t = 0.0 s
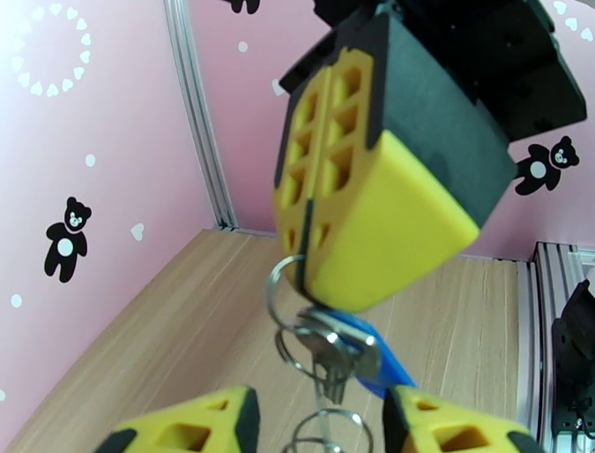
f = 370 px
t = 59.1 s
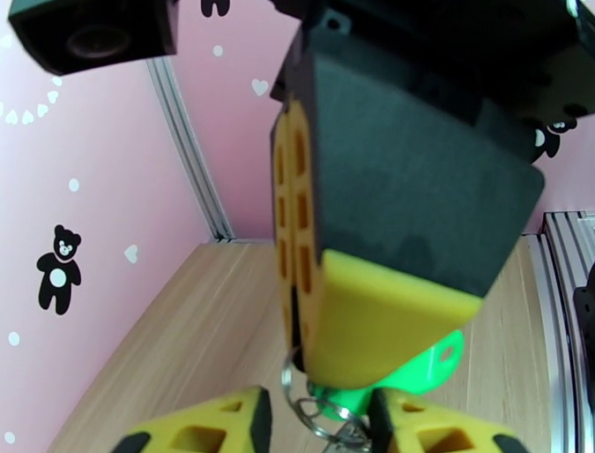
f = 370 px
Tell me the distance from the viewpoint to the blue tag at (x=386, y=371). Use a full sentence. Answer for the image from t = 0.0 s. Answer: The blue tag at (x=386, y=371) lies at roughly 8.7 centimeters from the camera.
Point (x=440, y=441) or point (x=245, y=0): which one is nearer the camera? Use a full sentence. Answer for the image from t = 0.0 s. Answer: Looking at point (x=440, y=441) and point (x=245, y=0), the camera sits closer to point (x=440, y=441).
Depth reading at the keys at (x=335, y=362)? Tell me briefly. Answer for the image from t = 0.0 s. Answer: The depth of the keys at (x=335, y=362) is 8.6 centimeters.
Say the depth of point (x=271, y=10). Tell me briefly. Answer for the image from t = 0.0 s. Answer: The distance between the lens and point (x=271, y=10) is 61.5 centimeters.
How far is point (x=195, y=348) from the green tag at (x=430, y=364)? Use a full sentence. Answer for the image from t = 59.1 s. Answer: In the real scene, point (x=195, y=348) and the green tag at (x=430, y=364) are separated by 53.6 centimeters, point to point.
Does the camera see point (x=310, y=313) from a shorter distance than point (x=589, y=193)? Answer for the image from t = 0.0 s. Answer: yes
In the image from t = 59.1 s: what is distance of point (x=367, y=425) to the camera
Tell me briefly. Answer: Point (x=367, y=425) lies at roughly 8.9 centimeters from the camera.
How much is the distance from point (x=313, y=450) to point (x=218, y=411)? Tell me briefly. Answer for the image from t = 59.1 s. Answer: Point (x=313, y=450) and point (x=218, y=411) are 36.0 centimeters apart.
